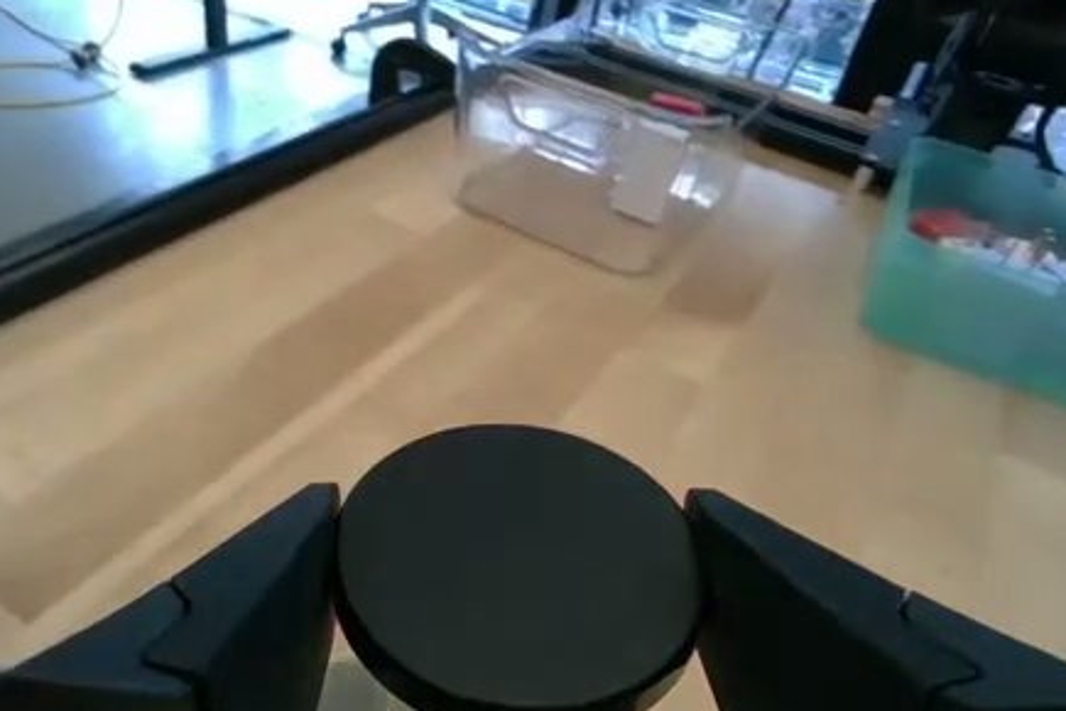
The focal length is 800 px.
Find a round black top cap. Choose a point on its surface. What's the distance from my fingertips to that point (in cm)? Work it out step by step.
Where the fingertips would meet: at (507, 522), depth ~ 11.0 cm
Round black top cap: at (515, 599), depth ~ 9.0 cm
Ahead = object depth - fingertip depth = 9.0 - 11.0 = -2.0 cm
Right of the fingertips ~ -0.1 cm
Down from the fingertips ~ 0.6 cm
Straight-line distance = sqrt(ahead**2 + right**2 + down**2) = sqrt((-2.0)**2 + (-0.1)**2 + 0.6**2) = 2.1 cm
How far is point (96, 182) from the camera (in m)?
2.182
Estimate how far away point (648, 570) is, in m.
0.093
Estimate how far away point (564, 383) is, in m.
0.400
